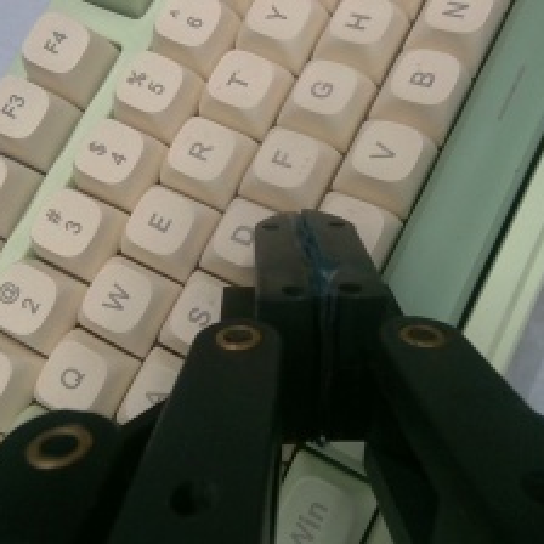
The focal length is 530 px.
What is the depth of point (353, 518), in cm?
9.5
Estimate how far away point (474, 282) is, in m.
0.105
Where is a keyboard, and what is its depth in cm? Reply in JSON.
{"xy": [188, 115], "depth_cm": 12.3}
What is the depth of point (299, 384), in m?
0.085
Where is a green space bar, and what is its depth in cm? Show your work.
Pixel: (484, 163)
Edge pixels: (452, 132), (531, 168)
Apparent span = √((531 − 452)² + (168 − 132)²) = 87 px
Real span ≈ 1.8 cm
Depth = focal length × real span ÷ apparent span = 530 × 1.8 ÷ 87 = 11.0 cm
